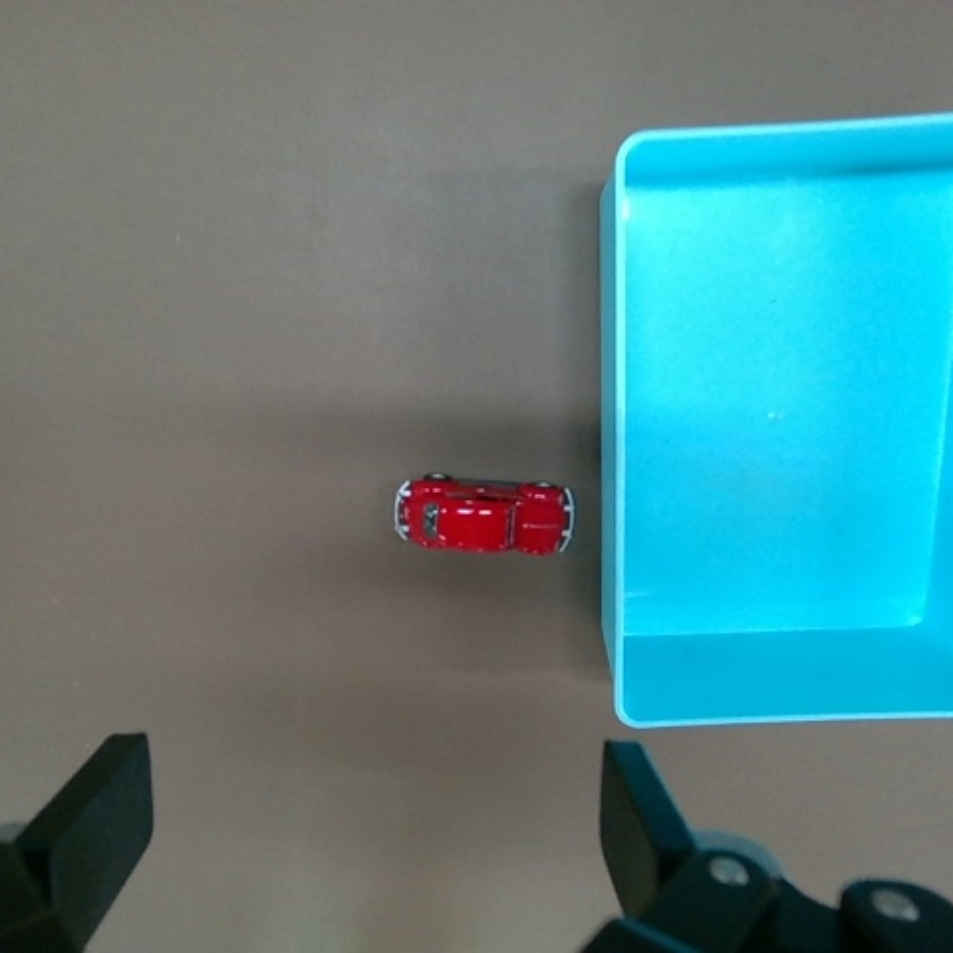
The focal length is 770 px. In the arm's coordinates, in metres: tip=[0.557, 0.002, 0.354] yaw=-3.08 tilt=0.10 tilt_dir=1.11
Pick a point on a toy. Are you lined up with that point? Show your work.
Toy: at (439, 511)
Where the gripper would land: (438, 463)
Gap right in the picture ≈ 0.003 m
Gap up in the picture ≈ -0.024 m
Picture right, in the arm's axes = (cos(yaw), sin(yaw)) = (cos(-3.08), sin(-3.08)) = (-0.998, -0.062)
Picture up, in the arm's axes = (-sin(yaw), cos(yaw)) = (0.062, -0.998)
Move = gap right × picture right + gap up × picture up = 0.003 × (-0.998, -0.062) + (-0.024) × (0.062, -0.998) = (-0.004, 0.024) m
Goal = tip + move = (0.557, 0.002) + (-0.004, 0.024) = (0.553, 0.026) m
Length of the move = √((-0.004)² + 0.024²) = 0.024 m
Lined up (within 0.02 m)? 0.024 ≥ 0.02, so no
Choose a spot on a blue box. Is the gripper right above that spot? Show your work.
Blue box: at (832, 296)
Where the gripper would land: (438, 463)
Gap right in the picture ≈ 0.248 m
Gap up in the picture ≈ 0.104 m
Picture right, in the arm's axes = (cos(yaw), sin(yaw)) = (cos(-3.08), sin(-3.08)) = (-0.998, -0.062)
Picture up, in the arm's axes = (-sin(yaw), cos(yaw)) = (0.062, -0.998)
Move = gap right × picture right + gap up × picture up = 0.248 × (-0.998, -0.062) + 0.104 × (0.062, -0.998) = (-0.241, -0.119) m
Goal = tip + move = (0.557, 0.002) + (-0.241, -0.119) = (0.316, -0.117) m
Length of the move = √((-0.241)² + (-0.119)²) = 0.269 m
Lined up (within 0.02 m)? 0.269 ≥ 0.02, so no
